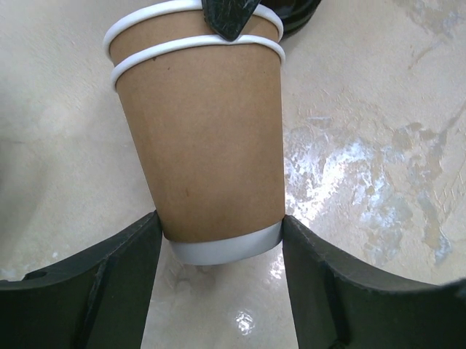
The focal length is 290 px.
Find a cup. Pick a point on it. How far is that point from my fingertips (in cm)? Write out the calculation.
Where the fingertips would meet: pixel (222, 223), depth ~ 14.8 cm
Cup: pixel (199, 94), depth ~ 11.0 cm
Ahead = object depth - fingertip depth = 11.0 - 14.8 = -3.8 cm
Right of the fingertips ~ -0.7 cm
Down from the fingertips ~ -5.6 cm
Total distance = sqrt(ahead**2 + right**2 + down**2) = sqrt((-3.8)**2 + (-0.7)**2 + (-5.6)**2) = 6.8 cm
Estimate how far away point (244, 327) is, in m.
0.189
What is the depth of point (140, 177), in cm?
19.5
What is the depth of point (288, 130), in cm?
21.7
